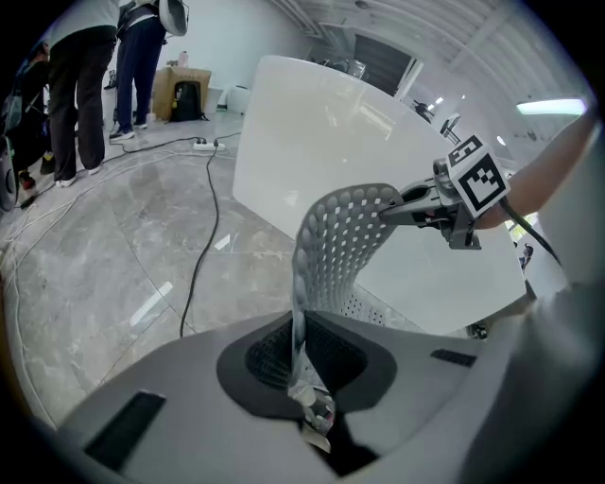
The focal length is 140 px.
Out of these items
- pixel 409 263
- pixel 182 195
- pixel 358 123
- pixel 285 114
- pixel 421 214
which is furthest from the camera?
pixel 182 195

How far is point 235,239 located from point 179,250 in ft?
0.639

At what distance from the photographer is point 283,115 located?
33.7 cm

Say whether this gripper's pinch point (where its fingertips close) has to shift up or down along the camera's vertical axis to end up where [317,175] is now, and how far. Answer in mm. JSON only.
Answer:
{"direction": "up", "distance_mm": 255}

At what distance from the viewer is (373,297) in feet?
1.895

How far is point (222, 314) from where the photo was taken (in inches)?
13.19

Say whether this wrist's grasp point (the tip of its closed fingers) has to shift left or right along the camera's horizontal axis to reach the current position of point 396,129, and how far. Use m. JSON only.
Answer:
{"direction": "right", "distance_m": 0.217}

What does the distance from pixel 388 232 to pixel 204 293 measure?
0.463 metres

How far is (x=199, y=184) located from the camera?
1.898 ft

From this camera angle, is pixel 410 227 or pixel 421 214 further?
pixel 410 227

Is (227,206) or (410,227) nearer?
(410,227)

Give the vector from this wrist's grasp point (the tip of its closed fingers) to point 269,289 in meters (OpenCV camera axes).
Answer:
(-0.105, 0.097, 0.323)

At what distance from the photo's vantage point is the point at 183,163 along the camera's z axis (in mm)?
626

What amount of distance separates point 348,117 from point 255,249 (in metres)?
0.488

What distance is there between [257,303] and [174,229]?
38.9cm

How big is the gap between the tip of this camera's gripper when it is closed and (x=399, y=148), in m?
0.397

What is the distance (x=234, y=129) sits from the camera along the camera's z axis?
1.288 metres

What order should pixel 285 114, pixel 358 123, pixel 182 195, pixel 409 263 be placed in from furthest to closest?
pixel 182 195 → pixel 409 263 → pixel 285 114 → pixel 358 123

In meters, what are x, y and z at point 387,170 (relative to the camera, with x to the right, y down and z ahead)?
(0.222, -0.184, 0.315)

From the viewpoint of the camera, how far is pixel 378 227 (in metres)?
0.219

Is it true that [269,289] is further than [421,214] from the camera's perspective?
Yes

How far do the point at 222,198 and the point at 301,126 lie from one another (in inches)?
17.64

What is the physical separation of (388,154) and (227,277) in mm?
559

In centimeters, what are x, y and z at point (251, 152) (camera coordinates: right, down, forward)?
(-17.4, -32.0, 45.1)

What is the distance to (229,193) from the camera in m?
0.620

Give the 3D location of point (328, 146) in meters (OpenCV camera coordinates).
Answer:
(0.076, -0.259, 0.345)

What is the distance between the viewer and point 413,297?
493mm
